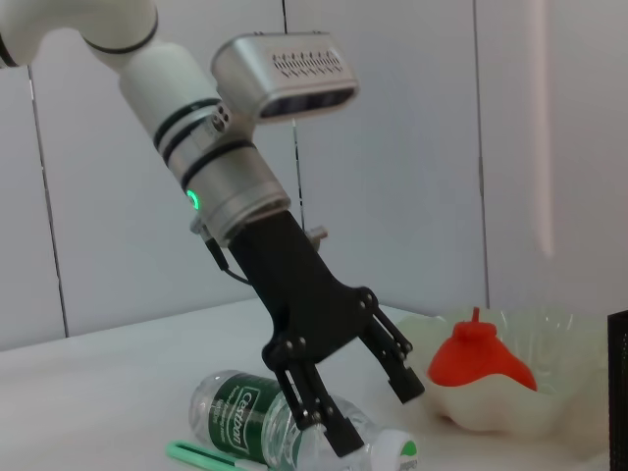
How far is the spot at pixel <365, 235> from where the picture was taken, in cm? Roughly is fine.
91 cm
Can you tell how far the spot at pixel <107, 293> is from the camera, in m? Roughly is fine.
0.89 m
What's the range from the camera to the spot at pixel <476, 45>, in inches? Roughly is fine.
27 in
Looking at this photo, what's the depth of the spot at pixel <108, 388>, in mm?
633 mm
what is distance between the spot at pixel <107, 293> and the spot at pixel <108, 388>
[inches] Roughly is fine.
11 in
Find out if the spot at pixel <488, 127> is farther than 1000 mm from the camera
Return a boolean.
false
